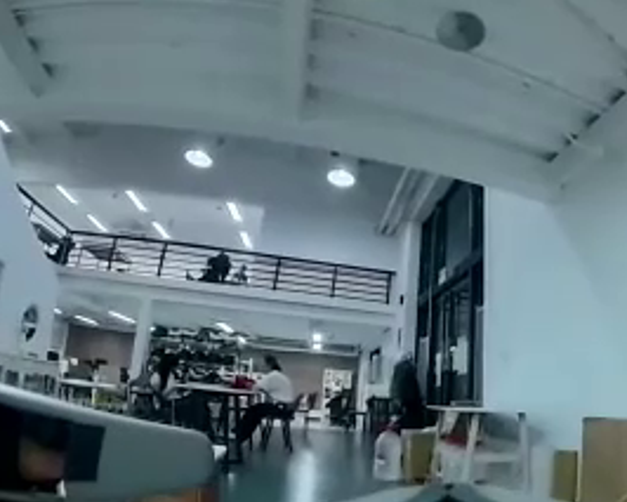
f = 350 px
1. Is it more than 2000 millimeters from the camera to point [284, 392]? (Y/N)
Y
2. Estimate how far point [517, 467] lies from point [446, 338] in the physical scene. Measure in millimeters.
3246 millimeters
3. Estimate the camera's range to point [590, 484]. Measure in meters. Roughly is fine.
1.32 meters
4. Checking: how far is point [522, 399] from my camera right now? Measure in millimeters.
2287 millimeters
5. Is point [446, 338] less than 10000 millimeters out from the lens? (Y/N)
Y
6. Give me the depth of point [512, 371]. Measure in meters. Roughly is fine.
2.52 meters
